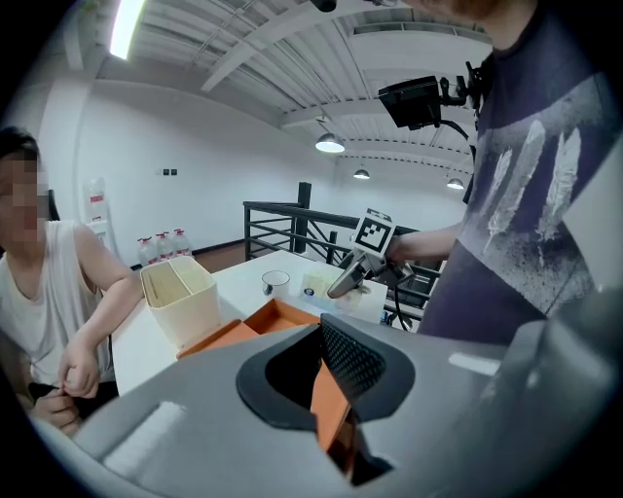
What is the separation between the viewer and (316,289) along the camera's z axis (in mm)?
494

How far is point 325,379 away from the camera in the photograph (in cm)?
22.0

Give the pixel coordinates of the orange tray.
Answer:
[277,315]

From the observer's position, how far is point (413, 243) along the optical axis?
280 millimetres

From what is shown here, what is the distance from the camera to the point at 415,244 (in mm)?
280

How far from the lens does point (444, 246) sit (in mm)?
266

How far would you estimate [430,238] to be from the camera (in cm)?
28.0

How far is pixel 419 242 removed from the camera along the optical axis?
11.04 inches

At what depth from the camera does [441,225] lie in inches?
148.83

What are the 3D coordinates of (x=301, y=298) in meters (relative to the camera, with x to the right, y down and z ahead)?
(-0.045, 0.179, 0.499)
